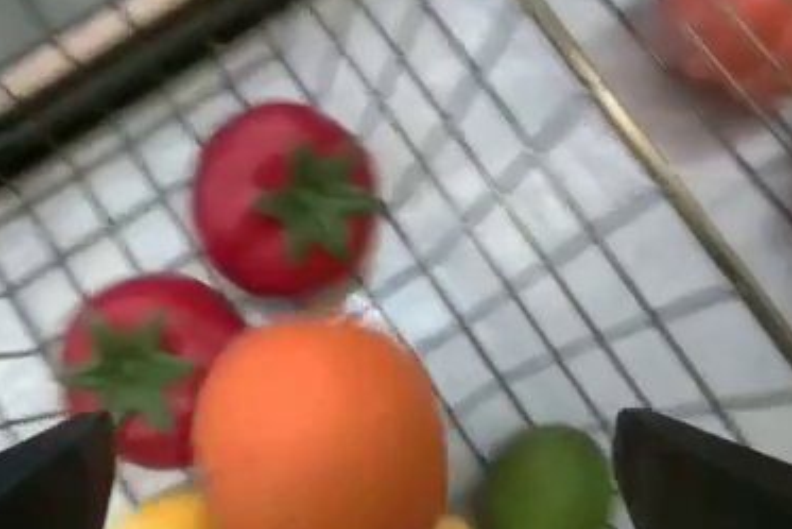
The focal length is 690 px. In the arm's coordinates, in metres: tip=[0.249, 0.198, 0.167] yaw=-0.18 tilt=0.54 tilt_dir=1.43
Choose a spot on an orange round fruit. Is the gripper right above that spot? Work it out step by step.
Orange round fruit: pixel (317, 447)
Where the gripper would land: (349, 449)
Error right in the image ≈ -0.008 m
Error up in the image ≈ 0.001 m
Image right, in the arm's axes = (cos(yaw), sin(yaw)) = (cos(-0.18), sin(-0.18)) = (0.984, -0.179)
Image up, in the arm's axes = (-sin(yaw), cos(yaw)) = (0.179, 0.984)
Move = error right · image right + error up · image up = -0.008 · (0.984, -0.179) + 0.001 · (0.179, 0.984) = (-0.008, 0.002) m
Goal = tip + move = (0.249, 0.198) + (-0.008, 0.002) = (0.241, 0.200) m
Length of the move = √((-0.008)² + 0.002²) = 0.008 m
Lined up (within 0.02 m)? 0.008 < 0.02, so yes
